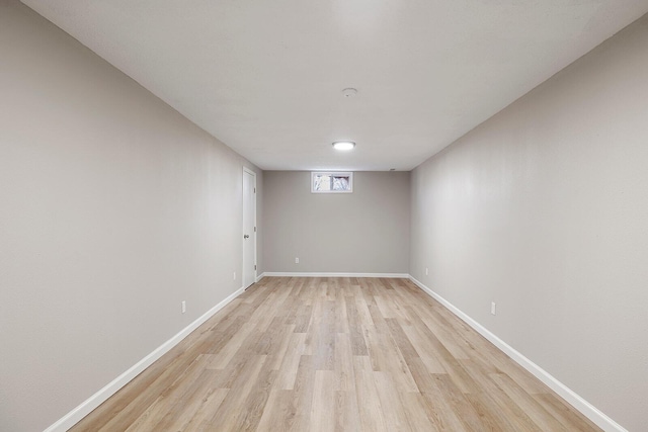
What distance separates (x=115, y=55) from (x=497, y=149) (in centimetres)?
340

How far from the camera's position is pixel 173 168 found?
10.0 ft

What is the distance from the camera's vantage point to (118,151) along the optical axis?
2.29m

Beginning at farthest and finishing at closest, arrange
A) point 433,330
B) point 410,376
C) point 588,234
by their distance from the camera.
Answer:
point 433,330
point 410,376
point 588,234

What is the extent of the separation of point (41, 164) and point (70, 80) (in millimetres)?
572

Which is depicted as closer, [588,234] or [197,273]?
[588,234]

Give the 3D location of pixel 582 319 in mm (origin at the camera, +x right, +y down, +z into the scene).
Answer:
(1715, 685, 2029)

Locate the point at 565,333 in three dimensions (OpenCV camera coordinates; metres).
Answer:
(1.71, 0.83, 2.17)

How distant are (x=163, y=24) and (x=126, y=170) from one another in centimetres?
114

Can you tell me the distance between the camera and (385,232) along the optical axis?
6941 millimetres

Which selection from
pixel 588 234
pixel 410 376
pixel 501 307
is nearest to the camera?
pixel 588 234

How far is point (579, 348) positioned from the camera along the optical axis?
6.70 ft

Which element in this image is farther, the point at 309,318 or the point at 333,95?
the point at 309,318

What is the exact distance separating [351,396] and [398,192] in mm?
5262

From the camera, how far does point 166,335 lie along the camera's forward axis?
9.67ft

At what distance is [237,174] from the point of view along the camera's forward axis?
16.8 feet

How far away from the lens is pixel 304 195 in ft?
22.9

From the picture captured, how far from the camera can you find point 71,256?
6.13 feet

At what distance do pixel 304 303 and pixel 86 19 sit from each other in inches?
159

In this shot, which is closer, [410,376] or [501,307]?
[410,376]

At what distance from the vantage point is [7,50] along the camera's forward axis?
150 cm

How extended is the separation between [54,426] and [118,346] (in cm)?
59

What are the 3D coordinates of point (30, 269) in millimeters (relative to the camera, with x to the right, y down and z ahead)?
(-1556, 285, 1625)
